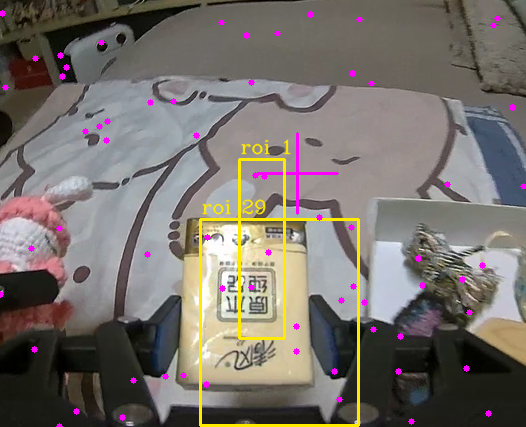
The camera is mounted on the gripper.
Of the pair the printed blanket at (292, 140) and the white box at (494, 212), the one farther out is the printed blanket.
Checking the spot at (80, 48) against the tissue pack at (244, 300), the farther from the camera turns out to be the spot at (80, 48).
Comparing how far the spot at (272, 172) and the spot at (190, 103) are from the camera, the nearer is the spot at (272, 172).
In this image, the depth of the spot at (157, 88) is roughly 598 millimetres.
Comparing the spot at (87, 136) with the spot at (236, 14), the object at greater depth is the spot at (236, 14).
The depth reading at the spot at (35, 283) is 162 millimetres.
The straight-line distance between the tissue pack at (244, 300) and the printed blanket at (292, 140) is 368 millimetres.
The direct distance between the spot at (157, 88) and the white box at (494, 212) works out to 526 millimetres.
